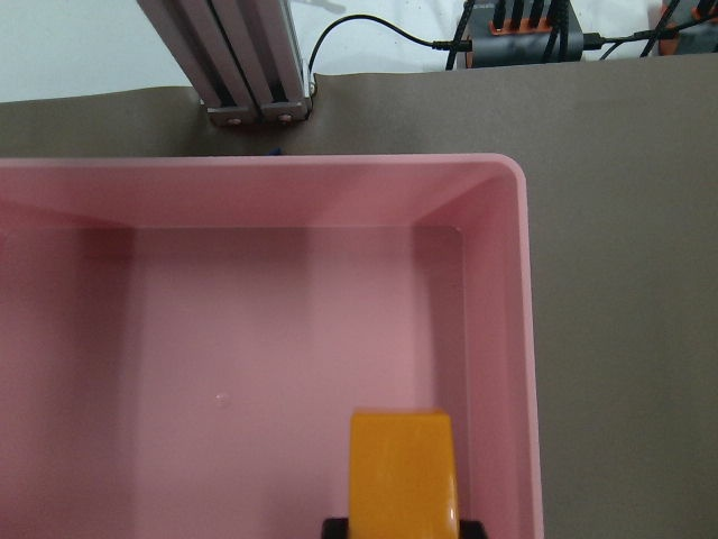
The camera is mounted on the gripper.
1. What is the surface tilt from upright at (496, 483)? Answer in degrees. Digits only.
2
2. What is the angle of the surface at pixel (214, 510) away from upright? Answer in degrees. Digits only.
90
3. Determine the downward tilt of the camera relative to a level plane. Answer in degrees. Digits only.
81
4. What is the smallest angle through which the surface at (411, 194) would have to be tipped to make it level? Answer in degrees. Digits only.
86
